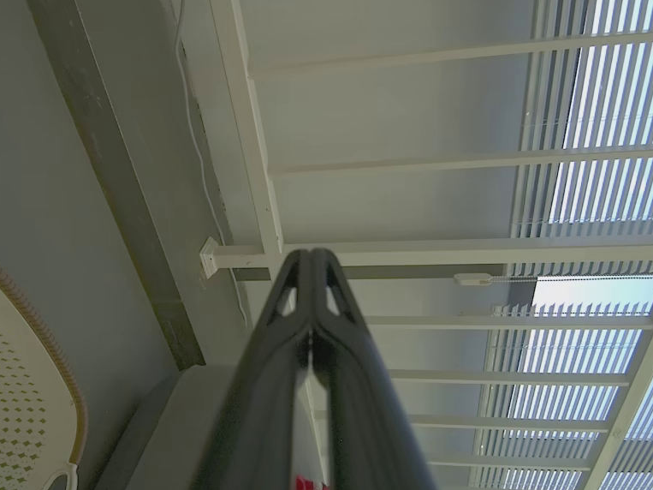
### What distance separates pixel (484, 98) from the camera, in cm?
93.9

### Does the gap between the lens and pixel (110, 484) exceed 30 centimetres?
yes

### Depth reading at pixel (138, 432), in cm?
67.5

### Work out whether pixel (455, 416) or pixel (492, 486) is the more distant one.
pixel (492, 486)

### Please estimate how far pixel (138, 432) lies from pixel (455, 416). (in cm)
89.9

